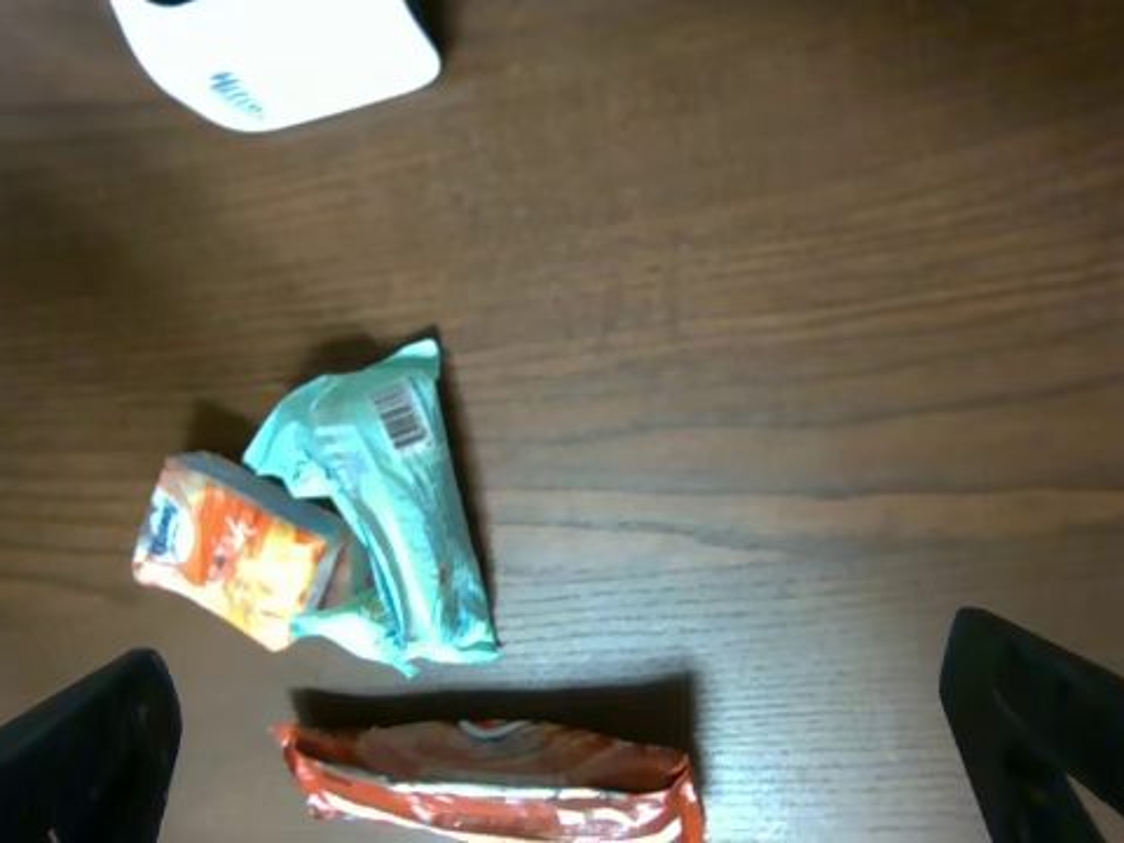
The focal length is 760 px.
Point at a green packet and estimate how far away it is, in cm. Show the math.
Pixel: (352, 443)
Edges: (336, 376), (392, 663)
Size in pixels = sqrt((392 - 336)^2 + (663 - 376)^2) = 292 px
True size: about 10.3 cm
Depth = focal length * true size / size in pixels = 760 * 10.3 / 292 = 26.8 cm
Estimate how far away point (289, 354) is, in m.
0.306
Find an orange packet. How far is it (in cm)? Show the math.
Pixel: (240, 546)
Edges: (150, 503), (322, 592)
Size in pixels = sqrt((322 - 150)^2 + (592 - 503)^2) = 194 px
True size: about 7.7 cm
Depth = focal length * true size / size in pixels = 760 * 7.7 / 194 = 30.2 cm
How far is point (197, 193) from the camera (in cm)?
30.4
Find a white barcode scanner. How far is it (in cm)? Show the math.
Pixel: (270, 62)
Edges: (144, 65), (439, 65)
Size in pixels = 439 - 144 = 295 px
True size: about 9.5 cm
Depth = focal length * true size / size in pixels = 760 * 9.5 / 295 = 24.5 cm
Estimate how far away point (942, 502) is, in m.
0.264
